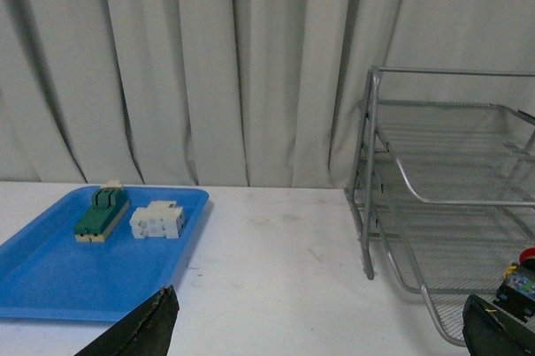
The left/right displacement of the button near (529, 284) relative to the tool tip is 21 cm right.
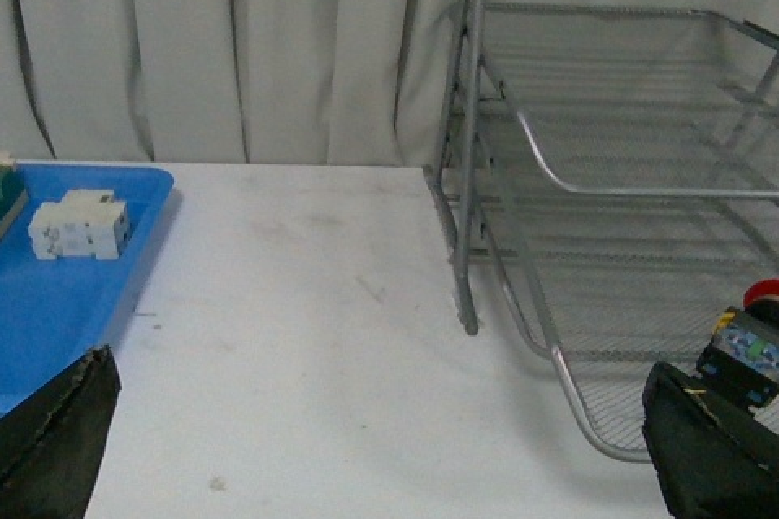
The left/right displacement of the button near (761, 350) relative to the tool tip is 21 cm right.
